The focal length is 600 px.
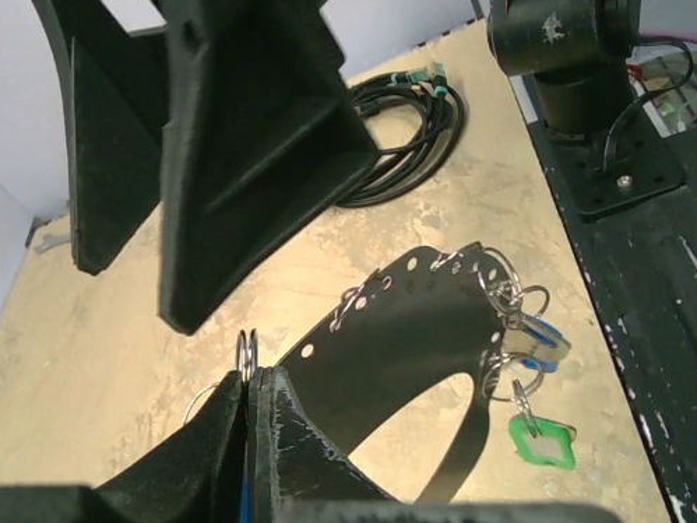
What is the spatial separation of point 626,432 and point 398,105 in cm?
40.8

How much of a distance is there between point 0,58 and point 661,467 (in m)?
0.83

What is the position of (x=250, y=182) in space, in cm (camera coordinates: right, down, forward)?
(-2.8, -2.2, 17.1)

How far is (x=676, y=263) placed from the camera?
0.40 m

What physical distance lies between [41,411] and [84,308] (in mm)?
134

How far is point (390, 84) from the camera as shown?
0.65 meters

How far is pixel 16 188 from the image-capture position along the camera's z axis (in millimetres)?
908

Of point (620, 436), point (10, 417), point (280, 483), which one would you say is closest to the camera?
point (280, 483)

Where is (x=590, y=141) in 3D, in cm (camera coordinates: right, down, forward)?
(18.2, -9.0, 47.7)

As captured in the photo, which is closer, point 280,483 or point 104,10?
point 280,483

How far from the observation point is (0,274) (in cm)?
84.7

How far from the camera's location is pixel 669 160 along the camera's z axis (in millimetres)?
443

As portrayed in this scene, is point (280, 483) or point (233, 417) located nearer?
point (280, 483)

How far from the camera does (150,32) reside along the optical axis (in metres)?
0.22

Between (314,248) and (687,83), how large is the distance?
32.6cm

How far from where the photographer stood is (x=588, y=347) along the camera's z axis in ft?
1.29

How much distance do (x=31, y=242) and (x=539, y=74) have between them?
763 mm

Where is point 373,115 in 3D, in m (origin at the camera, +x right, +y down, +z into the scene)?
(0.025, -0.157, 0.661)

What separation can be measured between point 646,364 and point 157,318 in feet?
1.48

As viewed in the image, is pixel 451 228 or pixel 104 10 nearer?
pixel 104 10

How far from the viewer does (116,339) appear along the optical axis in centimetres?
62.2

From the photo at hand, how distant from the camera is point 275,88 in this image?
17.0cm

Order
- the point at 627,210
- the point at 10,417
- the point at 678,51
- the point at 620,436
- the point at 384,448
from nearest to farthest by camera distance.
the point at 620,436, the point at 384,448, the point at 627,210, the point at 678,51, the point at 10,417
